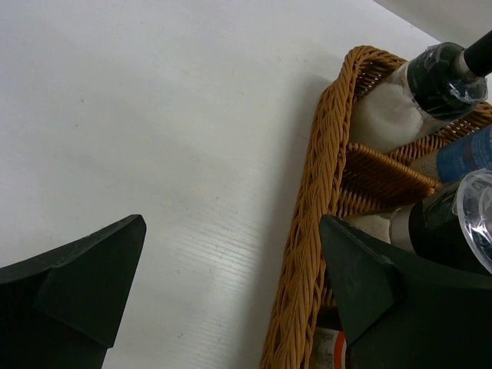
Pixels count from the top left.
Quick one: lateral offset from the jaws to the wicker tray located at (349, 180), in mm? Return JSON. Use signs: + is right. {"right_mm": 110}
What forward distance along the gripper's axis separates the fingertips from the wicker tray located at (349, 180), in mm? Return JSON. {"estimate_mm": 108}
